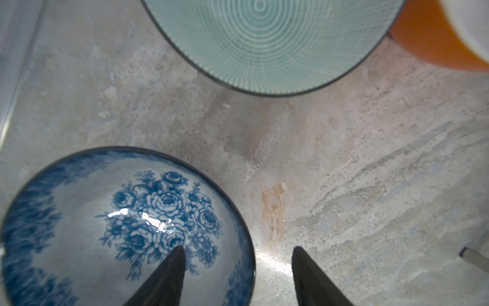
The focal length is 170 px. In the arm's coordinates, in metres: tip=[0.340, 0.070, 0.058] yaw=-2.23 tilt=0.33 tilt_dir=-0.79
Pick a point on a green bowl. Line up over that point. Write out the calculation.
Green bowl: pixel (265, 39)
Spot straight below the gripper: (239, 256)
Gap right in the picture ≈ 0.019 m
Gap up in the picture ≈ 0.118 m
Picture right, in the arm's axes = (cos(yaw), sin(yaw)) = (cos(-2.23), sin(-2.23)) = (-0.612, -0.790)
Picture up, in the arm's axes = (-sin(yaw), cos(yaw)) = (0.790, -0.612)
Move = gap right × picture right + gap up × picture up = 0.019 × (-0.612, -0.790) + 0.118 × (0.790, -0.612) = (0.082, -0.087) m
Goal = tip + move = (0.340, 0.070) + (0.082, -0.087) = (0.422, -0.017) m
Length of the move = √(0.082² + (-0.087)²) = 0.120 m
Lined up before moving (within 0.02 m)? 0.120 ≥ 0.02, so no
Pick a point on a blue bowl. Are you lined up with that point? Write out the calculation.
Blue bowl: pixel (126, 225)
Spot straight below the gripper: (239, 256)
Gap right in the picture ≈ -0.080 m
Gap up in the picture ≈ 0.000 m
Picture right, in the arm's axes = (cos(yaw), sin(yaw)) = (cos(-2.23), sin(-2.23)) = (-0.612, -0.790)
Picture up, in the arm's axes = (-sin(yaw), cos(yaw)) = (0.790, -0.612)
Move = gap right × picture right + gap up × picture up = -0.080 × (-0.612, -0.790) + 0.000 × (0.790, -0.612) = (0.049, 0.063) m
Goal = tip + move = (0.340, 0.070) + (0.049, 0.063) = (0.389, 0.133) m
Length of the move = √(0.049² + 0.063²) = 0.080 m
Lined up (within 0.02 m)? 0.080 ≥ 0.02, so no
